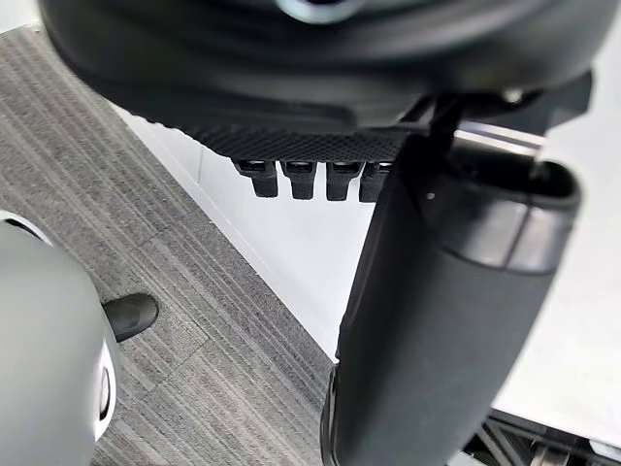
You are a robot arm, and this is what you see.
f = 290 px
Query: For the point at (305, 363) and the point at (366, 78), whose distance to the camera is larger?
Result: point at (305, 363)
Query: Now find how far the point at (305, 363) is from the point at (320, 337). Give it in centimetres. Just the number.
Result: 8.4
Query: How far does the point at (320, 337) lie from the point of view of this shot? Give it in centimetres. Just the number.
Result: 60.7
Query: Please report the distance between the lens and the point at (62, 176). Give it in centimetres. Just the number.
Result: 50.6
